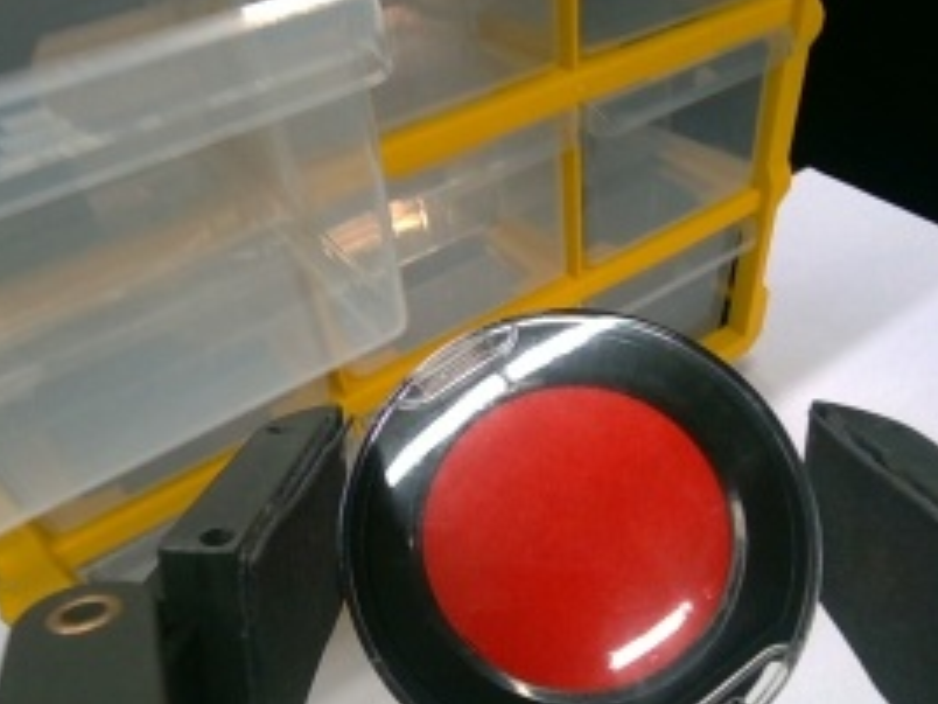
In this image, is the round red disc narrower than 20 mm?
Nope.
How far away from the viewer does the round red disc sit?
Around 79 mm.
